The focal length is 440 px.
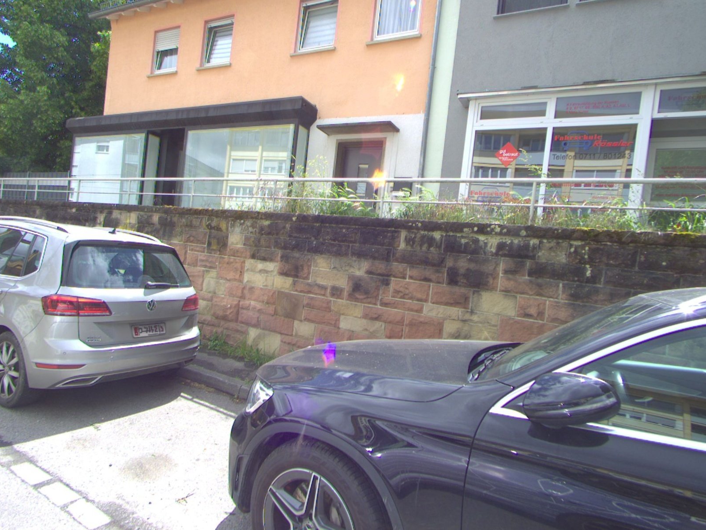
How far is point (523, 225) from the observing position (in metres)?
4.33

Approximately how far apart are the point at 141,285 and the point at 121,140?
1025cm

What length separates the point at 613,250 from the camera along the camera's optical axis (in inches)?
146

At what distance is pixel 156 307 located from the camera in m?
4.03

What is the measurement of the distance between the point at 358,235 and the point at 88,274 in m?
2.66

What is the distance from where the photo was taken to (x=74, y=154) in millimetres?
13178

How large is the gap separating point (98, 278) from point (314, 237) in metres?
2.34

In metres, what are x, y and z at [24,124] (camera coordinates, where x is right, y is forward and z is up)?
(-10.63, 13.78, 4.36)

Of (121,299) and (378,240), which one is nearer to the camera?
(121,299)

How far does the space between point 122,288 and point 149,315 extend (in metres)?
0.36

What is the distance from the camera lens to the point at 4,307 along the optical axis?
3648 mm

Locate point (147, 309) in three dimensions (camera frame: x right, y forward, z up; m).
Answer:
(-1.90, 3.94, -0.40)

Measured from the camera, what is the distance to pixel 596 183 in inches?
155

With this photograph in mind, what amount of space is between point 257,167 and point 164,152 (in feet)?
11.9

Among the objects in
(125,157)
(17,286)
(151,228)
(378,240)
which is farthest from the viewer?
(125,157)

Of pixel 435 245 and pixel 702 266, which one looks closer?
pixel 702 266

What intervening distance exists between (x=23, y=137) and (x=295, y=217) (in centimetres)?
1358

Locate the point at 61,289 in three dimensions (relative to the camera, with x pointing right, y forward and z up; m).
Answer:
(-2.38, 3.45, -0.19)

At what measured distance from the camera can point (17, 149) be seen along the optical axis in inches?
570

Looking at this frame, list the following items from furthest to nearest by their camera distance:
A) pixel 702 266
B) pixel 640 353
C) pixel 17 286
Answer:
pixel 17 286, pixel 702 266, pixel 640 353

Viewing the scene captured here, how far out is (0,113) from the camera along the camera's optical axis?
13.5 metres

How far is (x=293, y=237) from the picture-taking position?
207 inches

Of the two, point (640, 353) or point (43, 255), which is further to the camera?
point (43, 255)
